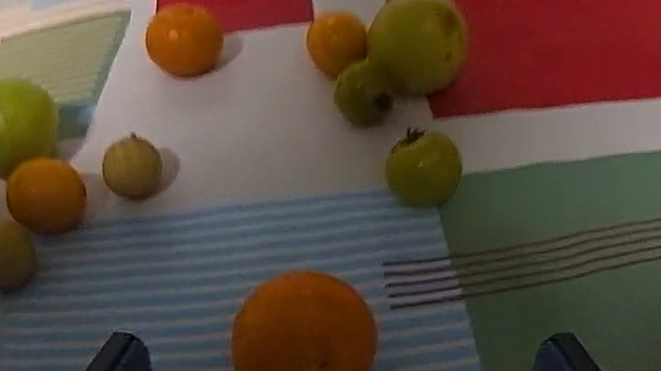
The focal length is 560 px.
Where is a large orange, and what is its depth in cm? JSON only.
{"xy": [306, 332], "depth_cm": 13.9}
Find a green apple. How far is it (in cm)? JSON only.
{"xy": [10, 116], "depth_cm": 21.4}
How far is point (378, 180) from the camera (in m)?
0.227
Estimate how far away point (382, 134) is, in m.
0.248
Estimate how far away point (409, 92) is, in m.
0.258
